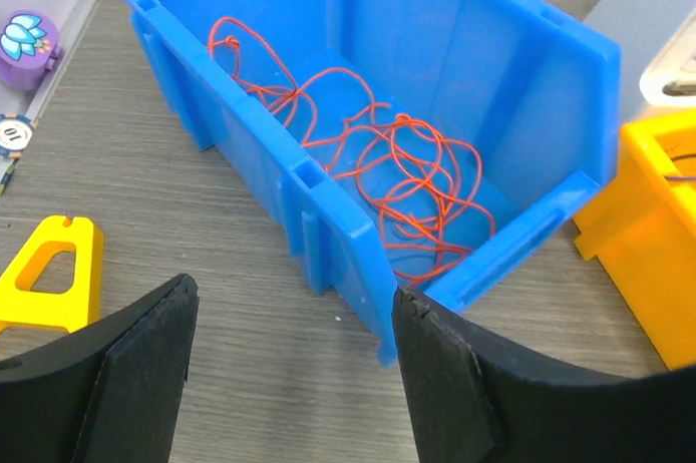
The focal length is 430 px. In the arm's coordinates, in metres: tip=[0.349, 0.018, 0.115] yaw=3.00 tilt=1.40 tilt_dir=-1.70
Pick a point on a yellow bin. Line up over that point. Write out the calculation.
Yellow bin: at (652, 227)
Spot straight below the gripper: (308, 368)
Error right in the image ≈ 0.172 m
Error up in the image ≈ 0.051 m
Image right, in the arm's axes = (cos(yaw), sin(yaw)) = (cos(3.00), sin(3.00)) = (-0.990, 0.141)
Image up, in the arm's axes = (-sin(yaw), cos(yaw)) = (-0.141, -0.990)
Move = error right × image right + error up × image up = 0.172 × (-0.990, 0.141) + 0.051 × (-0.141, -0.990) = (-0.177, -0.026) m
New position = tip + move = (0.349, 0.018) + (-0.177, -0.026) = (0.172, -0.008) m
Length of the move = √((-0.177)² + (-0.026)²) = 0.179 m
Lined up to begin with (within 0.02 m)? 0.179 ≥ 0.02, so no
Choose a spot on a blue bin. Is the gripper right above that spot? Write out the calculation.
Blue bin: at (492, 67)
Spot straight below the gripper: (308, 368)
Error right in the image ≈ 0.105 m
Error up in the image ≈ 0.137 m
Image right, in the arm's axes = (cos(yaw), sin(yaw)) = (cos(3.00), sin(3.00)) = (-0.990, 0.141)
Image up, in the arm's axes = (-sin(yaw), cos(yaw)) = (-0.141, -0.990)
Move = error right × image right + error up × image up = 0.105 × (-0.990, 0.141) + 0.137 × (-0.141, -0.990) = (-0.123, -0.121) m
New position = tip + move = (0.349, 0.018) + (-0.123, -0.121) = (0.226, -0.103) m
Length of the move = √((-0.123)² + (-0.121)²) = 0.173 m
Lined up (within 0.02 m)? 0.173 ≥ 0.02, so no
